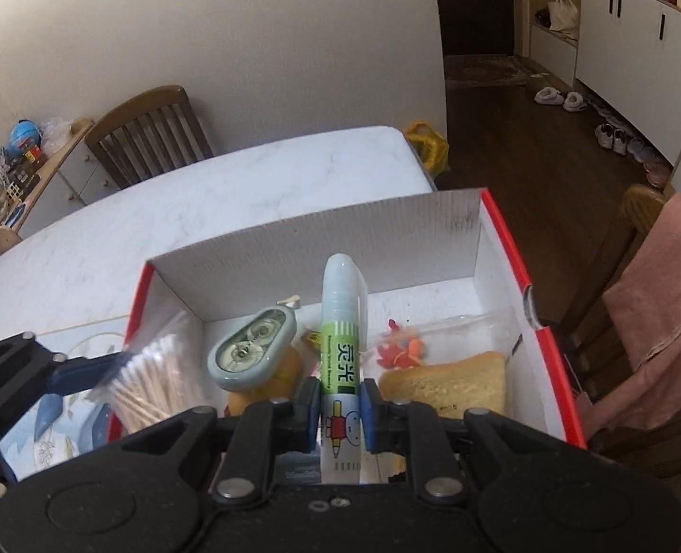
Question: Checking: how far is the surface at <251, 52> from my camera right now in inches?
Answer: 37 in.

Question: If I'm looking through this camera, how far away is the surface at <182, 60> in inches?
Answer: 36 in.

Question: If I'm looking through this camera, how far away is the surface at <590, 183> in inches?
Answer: 52 in.

